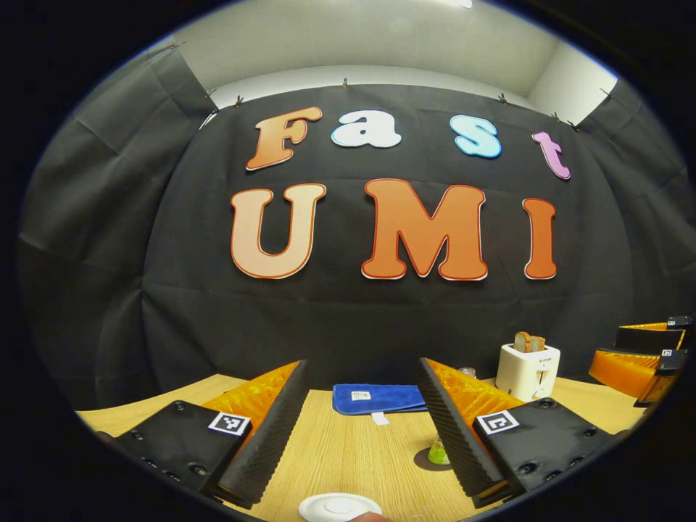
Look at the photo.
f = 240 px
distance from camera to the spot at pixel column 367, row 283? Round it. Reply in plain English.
The spot at pixel column 367, row 283 appears at a camera distance of 59 centimetres.
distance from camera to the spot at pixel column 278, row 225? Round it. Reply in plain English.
The spot at pixel column 278, row 225 appears at a camera distance of 63 centimetres.
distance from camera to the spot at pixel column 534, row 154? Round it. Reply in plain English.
The spot at pixel column 534, row 154 appears at a camera distance of 58 centimetres.
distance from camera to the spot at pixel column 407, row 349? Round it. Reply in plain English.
The spot at pixel column 407, row 349 appears at a camera distance of 56 centimetres.
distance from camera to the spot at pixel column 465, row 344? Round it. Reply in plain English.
The spot at pixel column 465, row 344 appears at a camera distance of 53 centimetres.
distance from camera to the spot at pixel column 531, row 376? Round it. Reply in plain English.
The spot at pixel column 531, row 376 appears at a camera distance of 32 centimetres.
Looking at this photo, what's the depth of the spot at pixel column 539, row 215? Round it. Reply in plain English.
From the lens, the spot at pixel column 539, row 215 is about 53 centimetres away.
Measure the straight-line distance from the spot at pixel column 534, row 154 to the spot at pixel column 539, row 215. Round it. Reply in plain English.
Straight-line distance, the spot at pixel column 534, row 154 to the spot at pixel column 539, row 215: 34 centimetres.
